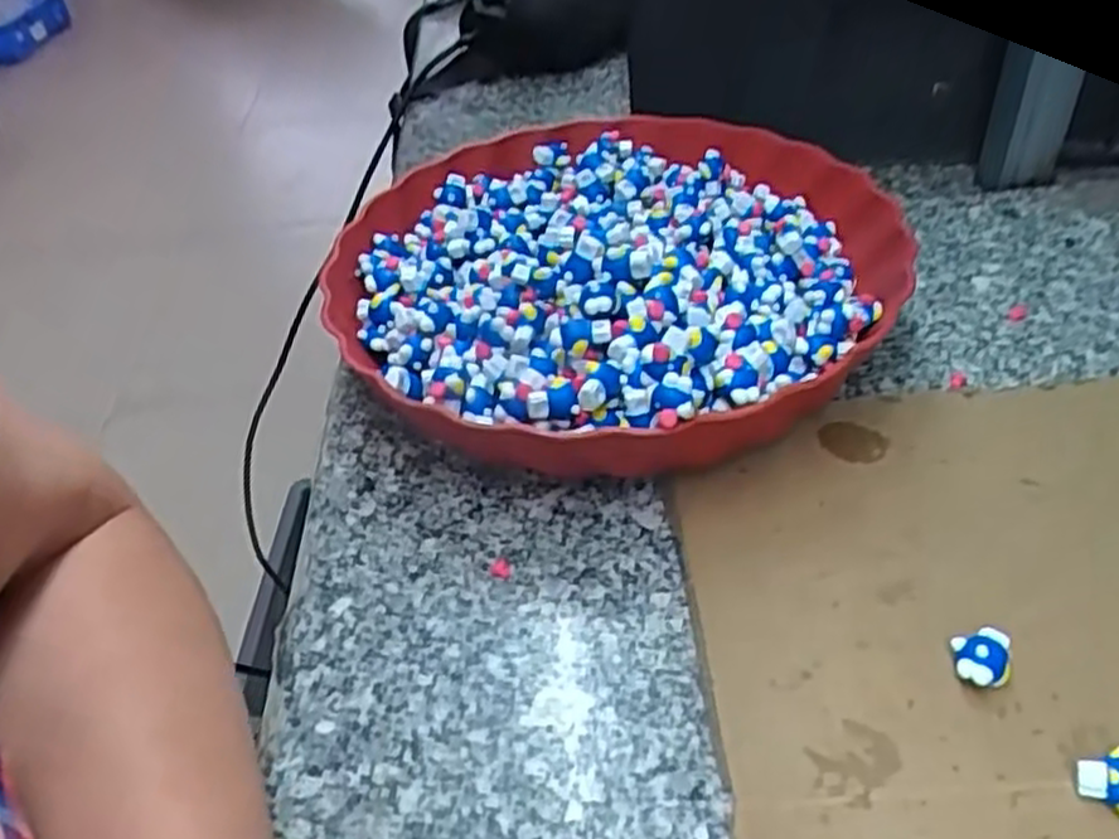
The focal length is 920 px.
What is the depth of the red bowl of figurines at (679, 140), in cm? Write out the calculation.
Endpoints: (322, 287), (913, 287)
Real size: about 26.5 cm
Size in pixels = 913 - 322 = 591 px
Distance = focal length * real size / size in pixels = 920 * 26.5 / 591 = 41.3 cm
